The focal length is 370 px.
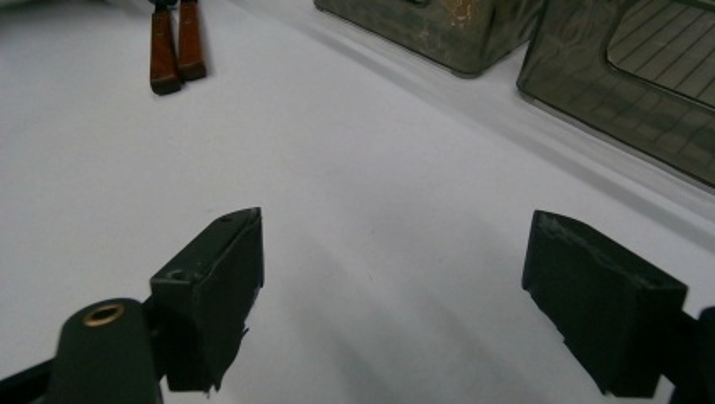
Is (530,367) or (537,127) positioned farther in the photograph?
(537,127)

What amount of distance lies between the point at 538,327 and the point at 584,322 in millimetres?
52

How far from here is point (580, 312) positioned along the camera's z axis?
76 millimetres

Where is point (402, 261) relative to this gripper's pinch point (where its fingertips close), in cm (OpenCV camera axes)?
(0.8, 1.6, 2.8)

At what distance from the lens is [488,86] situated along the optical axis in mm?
203

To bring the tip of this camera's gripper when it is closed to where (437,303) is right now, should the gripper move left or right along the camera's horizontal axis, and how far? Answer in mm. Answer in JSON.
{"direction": "right", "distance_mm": 19}

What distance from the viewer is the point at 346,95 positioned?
20.7 centimetres

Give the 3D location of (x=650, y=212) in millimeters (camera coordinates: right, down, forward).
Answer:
(118, 4, 146)

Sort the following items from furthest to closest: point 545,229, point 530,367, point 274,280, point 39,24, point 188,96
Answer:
point 39,24 → point 188,96 → point 274,280 → point 530,367 → point 545,229

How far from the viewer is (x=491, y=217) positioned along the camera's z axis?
0.150 meters

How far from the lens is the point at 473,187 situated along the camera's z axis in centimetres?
16.0

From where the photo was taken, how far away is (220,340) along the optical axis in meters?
0.070

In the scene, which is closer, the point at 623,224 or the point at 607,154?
the point at 623,224

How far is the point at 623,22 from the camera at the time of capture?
0.147 meters

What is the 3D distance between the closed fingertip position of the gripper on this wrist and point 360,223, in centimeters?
4.1

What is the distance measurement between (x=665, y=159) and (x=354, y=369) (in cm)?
15.8

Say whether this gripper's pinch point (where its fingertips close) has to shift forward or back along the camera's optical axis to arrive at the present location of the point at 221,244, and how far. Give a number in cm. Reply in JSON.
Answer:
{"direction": "back", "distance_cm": 3.8}

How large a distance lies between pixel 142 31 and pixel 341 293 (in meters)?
0.267

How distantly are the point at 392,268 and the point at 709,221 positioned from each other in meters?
0.124

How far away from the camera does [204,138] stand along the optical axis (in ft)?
0.632

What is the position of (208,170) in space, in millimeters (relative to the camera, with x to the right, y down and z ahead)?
(-72, -15, 178)

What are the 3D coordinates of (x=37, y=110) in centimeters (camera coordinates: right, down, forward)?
(-19.3, -5.6, 22.0)

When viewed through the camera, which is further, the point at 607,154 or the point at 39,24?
the point at 39,24

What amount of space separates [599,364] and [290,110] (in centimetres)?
17.6

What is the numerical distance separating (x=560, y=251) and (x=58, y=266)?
0.598ft

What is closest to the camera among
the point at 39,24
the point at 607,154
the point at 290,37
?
the point at 607,154

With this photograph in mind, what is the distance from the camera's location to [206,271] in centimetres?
6.5
